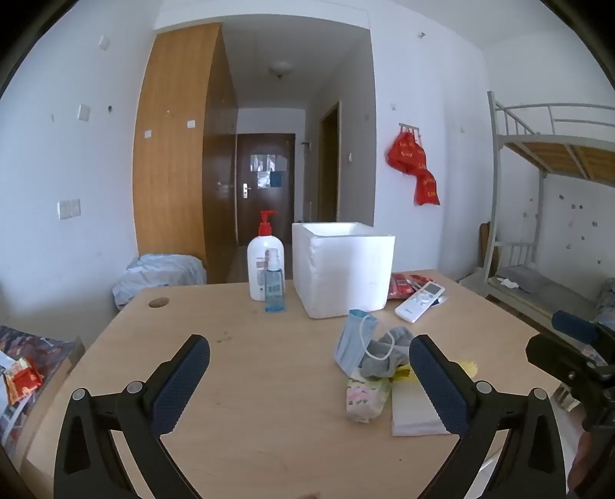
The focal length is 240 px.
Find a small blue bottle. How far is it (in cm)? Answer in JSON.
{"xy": [274, 279], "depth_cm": 46.5}
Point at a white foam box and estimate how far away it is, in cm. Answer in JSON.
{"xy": [342, 264], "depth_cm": 42.5}
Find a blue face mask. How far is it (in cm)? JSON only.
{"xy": [359, 326], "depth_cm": 28.0}
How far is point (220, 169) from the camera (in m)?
2.193
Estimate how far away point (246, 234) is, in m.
4.054
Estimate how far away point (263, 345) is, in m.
0.371
